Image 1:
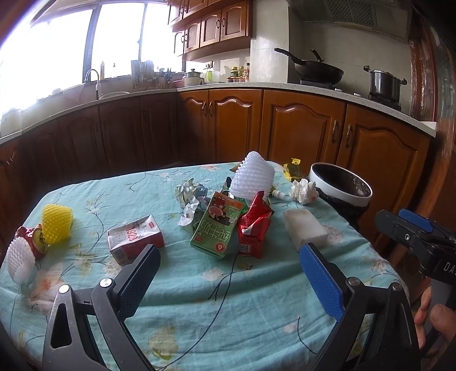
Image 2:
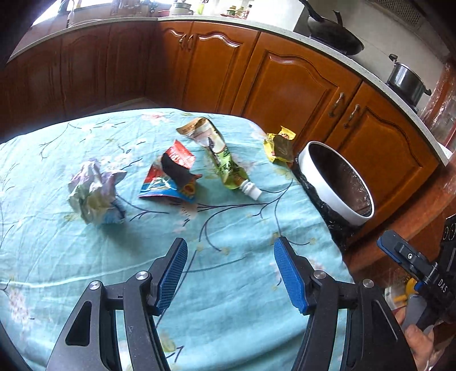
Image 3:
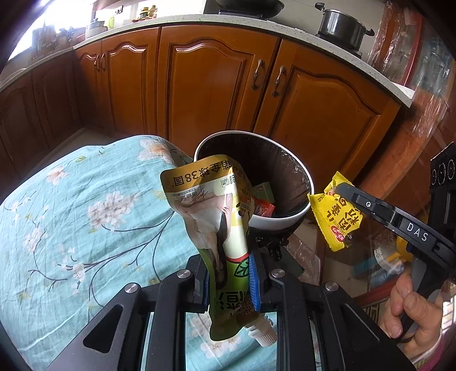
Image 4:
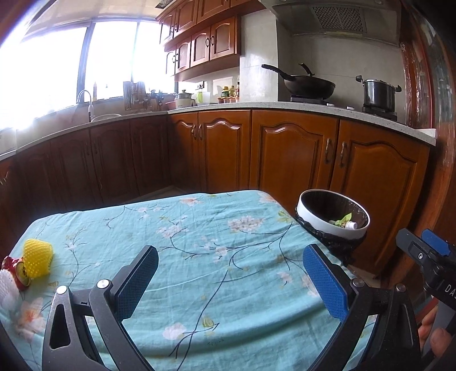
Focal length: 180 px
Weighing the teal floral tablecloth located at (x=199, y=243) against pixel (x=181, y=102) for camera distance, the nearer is the teal floral tablecloth located at (x=199, y=243).
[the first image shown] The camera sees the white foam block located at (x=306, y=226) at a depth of 26.0 cm.
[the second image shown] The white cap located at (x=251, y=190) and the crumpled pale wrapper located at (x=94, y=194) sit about 17.5 cm from each other.
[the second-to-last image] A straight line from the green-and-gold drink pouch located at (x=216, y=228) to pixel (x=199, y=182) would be 3.1 cm long.
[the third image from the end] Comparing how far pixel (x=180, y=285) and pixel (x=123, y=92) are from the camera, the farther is pixel (x=123, y=92).
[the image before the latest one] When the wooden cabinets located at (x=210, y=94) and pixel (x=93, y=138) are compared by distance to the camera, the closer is the wooden cabinets located at (x=210, y=94).
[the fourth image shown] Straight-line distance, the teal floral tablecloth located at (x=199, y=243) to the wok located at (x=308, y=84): 93.4 cm.
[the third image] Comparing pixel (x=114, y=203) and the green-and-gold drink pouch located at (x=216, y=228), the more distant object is pixel (x=114, y=203).
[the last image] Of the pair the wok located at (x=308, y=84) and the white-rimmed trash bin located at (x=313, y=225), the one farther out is the wok.
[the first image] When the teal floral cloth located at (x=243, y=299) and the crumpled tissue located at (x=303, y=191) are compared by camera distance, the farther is the crumpled tissue.
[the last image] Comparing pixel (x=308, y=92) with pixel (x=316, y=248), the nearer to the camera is pixel (x=316, y=248).
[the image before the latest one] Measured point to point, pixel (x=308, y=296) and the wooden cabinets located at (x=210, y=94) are 63.5 cm apart.
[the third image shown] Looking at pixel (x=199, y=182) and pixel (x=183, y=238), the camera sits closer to pixel (x=199, y=182).
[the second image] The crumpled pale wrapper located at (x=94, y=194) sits 11.5 cm from the camera.
